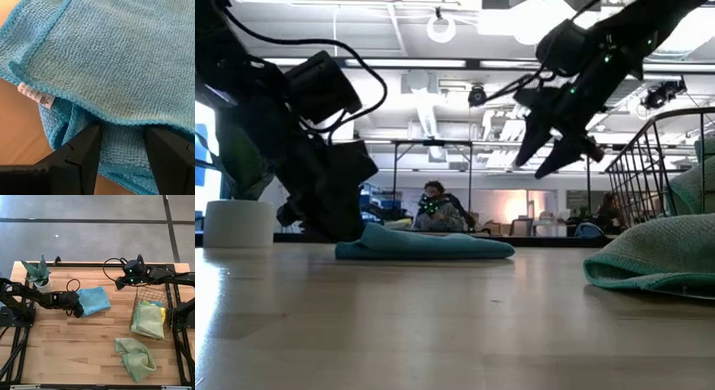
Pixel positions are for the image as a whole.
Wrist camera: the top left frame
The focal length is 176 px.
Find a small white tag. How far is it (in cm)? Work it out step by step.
Position in the image: (34, 95)
Edge pixels: (17, 86), (52, 103)
Size in pixels = √((52 - 17)² + (103 - 86)²) = 39 px
Actual size ≈ 2.3 cm
Distance from the camera = focal length · actual size / size in pixels = 176 · 2.3 / 39 = 10.4 cm
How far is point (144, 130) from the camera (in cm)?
10.6
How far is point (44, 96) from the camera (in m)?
0.107
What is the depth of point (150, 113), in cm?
11.3
